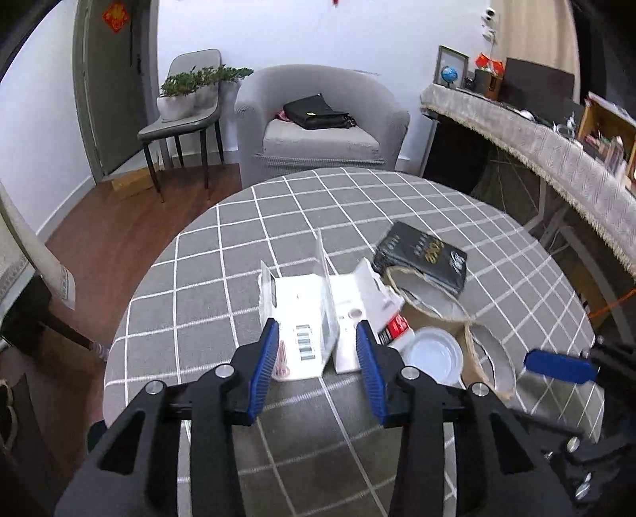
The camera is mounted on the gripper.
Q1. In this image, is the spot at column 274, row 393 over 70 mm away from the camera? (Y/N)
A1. Y

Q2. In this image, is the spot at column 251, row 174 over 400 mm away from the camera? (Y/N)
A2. Y

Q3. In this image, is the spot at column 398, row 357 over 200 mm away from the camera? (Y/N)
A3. N

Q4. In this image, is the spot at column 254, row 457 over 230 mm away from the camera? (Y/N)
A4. N

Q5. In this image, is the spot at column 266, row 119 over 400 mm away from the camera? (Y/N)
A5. Y

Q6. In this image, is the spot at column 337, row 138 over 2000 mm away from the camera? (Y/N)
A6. N

